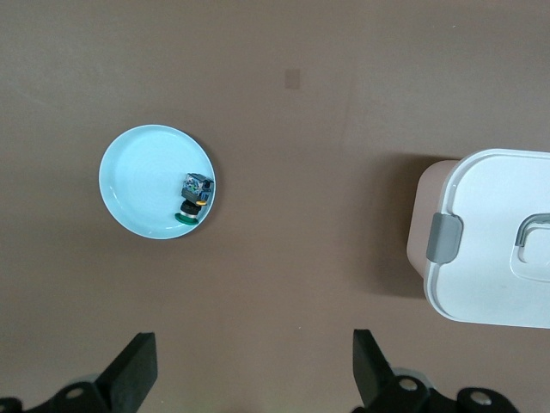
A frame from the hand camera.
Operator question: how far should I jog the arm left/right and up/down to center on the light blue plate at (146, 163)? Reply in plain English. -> Translate 204mm left and 104mm up.
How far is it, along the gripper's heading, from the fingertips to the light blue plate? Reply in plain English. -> Something like 386mm.
